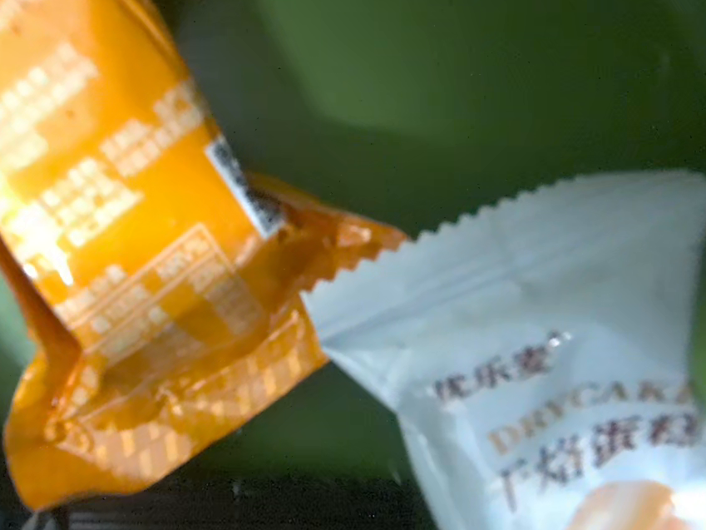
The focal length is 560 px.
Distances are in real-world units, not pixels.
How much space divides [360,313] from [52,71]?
0.045 metres

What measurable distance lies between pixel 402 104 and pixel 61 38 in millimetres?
53

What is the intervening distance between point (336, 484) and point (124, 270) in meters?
0.043

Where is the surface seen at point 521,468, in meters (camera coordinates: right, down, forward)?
(0.022, 0.026, 0.081)

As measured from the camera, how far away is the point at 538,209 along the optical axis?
7.6 cm

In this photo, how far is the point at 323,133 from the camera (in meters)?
0.091

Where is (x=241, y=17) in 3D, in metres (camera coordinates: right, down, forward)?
(-0.018, -0.035, 0.086)

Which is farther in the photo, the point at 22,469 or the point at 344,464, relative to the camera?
the point at 344,464

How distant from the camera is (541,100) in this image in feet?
0.320

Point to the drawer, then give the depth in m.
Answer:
(417,15), 0.092 m

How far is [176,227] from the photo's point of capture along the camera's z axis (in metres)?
0.064

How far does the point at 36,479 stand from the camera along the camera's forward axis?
0.070 metres

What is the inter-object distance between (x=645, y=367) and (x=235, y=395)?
0.174ft

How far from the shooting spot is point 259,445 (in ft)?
0.295

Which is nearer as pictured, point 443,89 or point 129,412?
point 129,412

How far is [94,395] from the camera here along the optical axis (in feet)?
0.231

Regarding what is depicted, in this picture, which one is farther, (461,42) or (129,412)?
(461,42)

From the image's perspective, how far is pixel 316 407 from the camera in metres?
0.092
